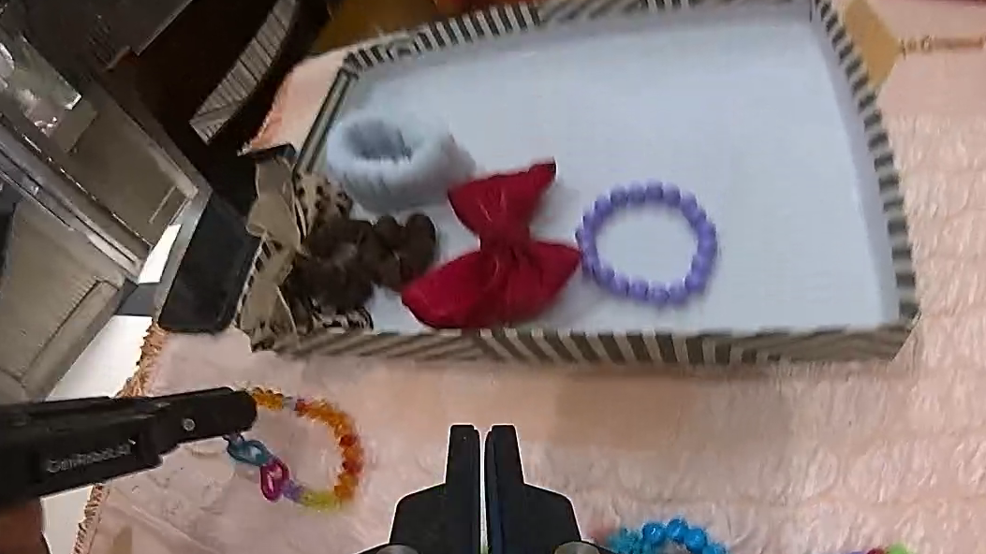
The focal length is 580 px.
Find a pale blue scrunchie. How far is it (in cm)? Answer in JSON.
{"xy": [386, 162], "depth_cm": 30.1}
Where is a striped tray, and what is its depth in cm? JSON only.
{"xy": [724, 86], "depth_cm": 28.5}
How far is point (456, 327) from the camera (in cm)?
24.4
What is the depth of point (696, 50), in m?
0.305
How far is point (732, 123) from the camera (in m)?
0.271
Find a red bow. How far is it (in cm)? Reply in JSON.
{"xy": [500, 284], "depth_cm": 25.6}
